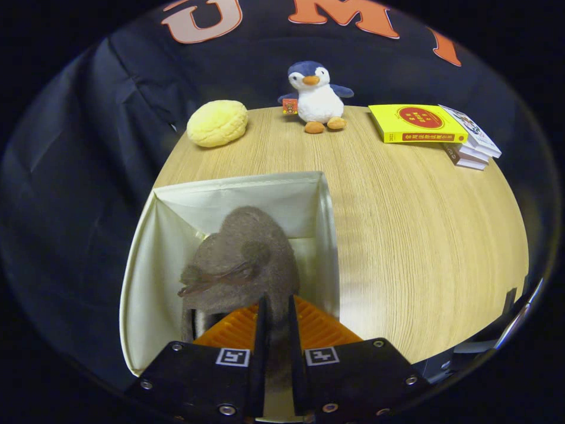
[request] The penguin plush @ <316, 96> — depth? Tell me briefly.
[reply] Looks like 0.40 m.
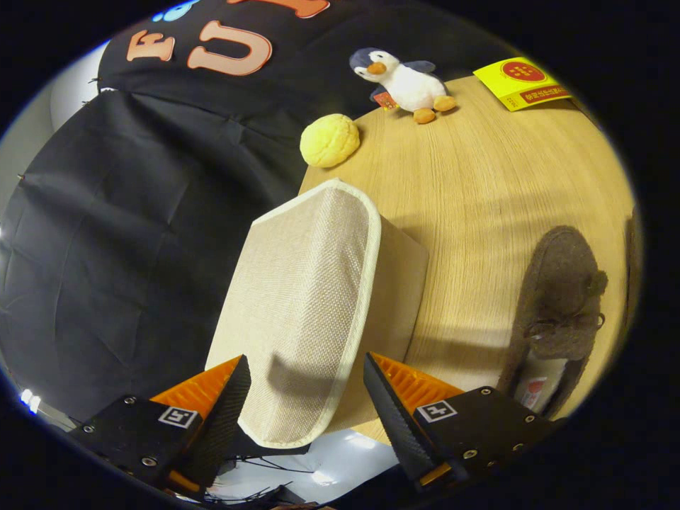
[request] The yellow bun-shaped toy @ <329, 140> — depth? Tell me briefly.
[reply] Looks like 0.48 m.
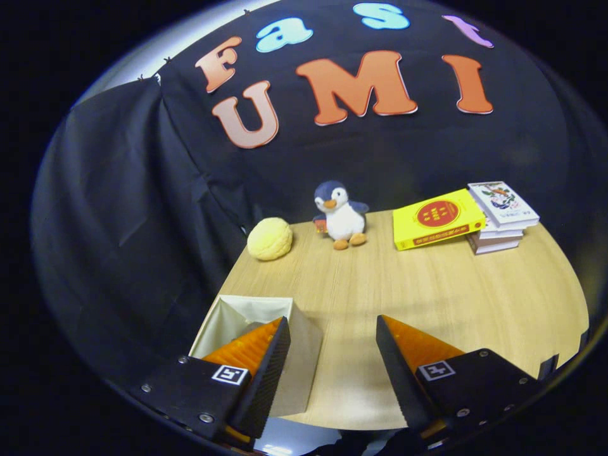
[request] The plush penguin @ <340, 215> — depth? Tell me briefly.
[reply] Looks like 0.62 m.
